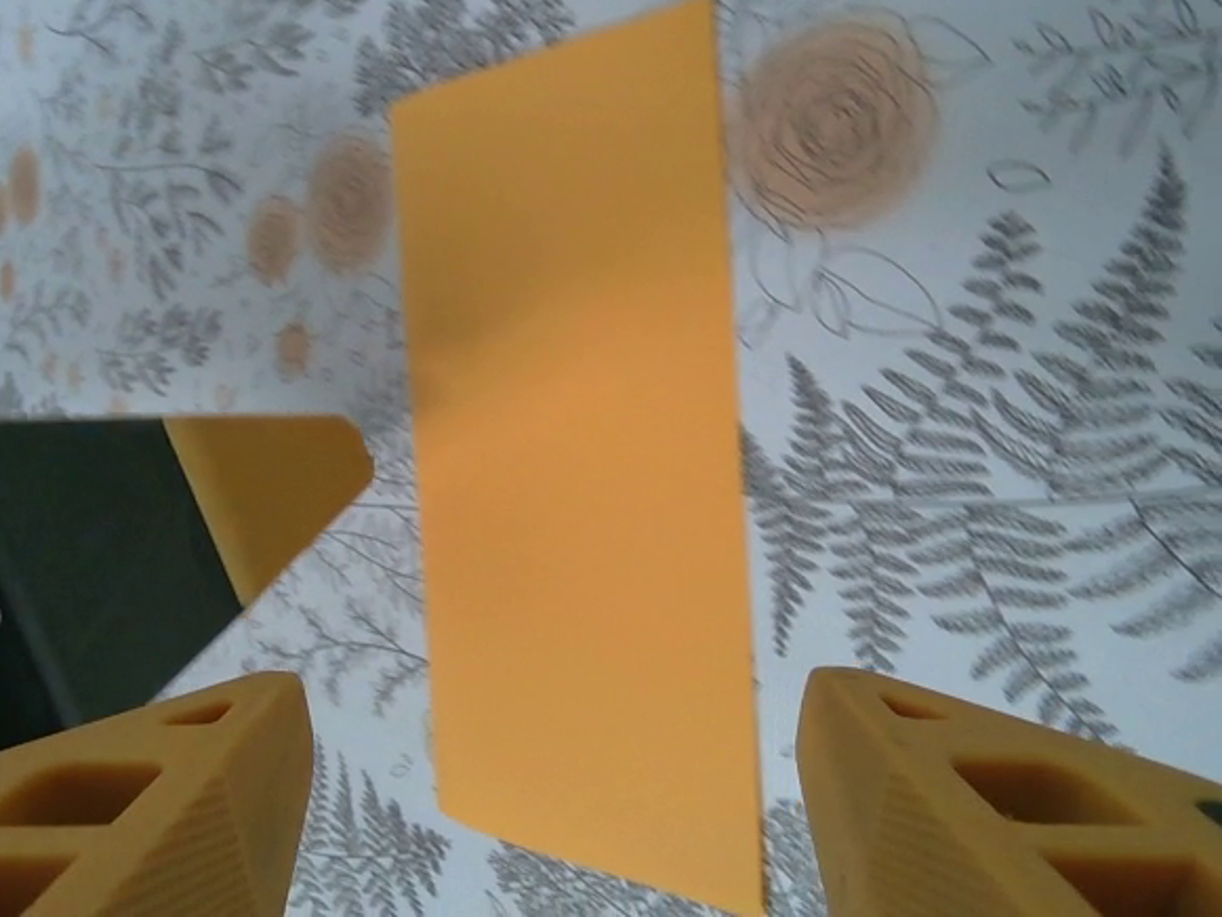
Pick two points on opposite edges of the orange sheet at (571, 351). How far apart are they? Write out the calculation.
Physical span ≈ 20.1 cm
Endpoints: (553, 49), (603, 868)
Span in the image = √((603 − 553)² + (868 − 49)²) = 821 px
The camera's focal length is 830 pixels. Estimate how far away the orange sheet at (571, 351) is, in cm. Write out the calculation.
Depth = focal length × physical span / span in the image = 830 × 20.1 / 821 = 20.3 cm
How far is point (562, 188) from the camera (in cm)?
19.9
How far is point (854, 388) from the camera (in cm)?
15.8
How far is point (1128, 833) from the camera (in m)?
0.06
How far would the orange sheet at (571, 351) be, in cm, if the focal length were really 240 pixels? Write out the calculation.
Depth = focal length × physical span / span in the image = 240 × 20.1 / 821 = 5.9 cm
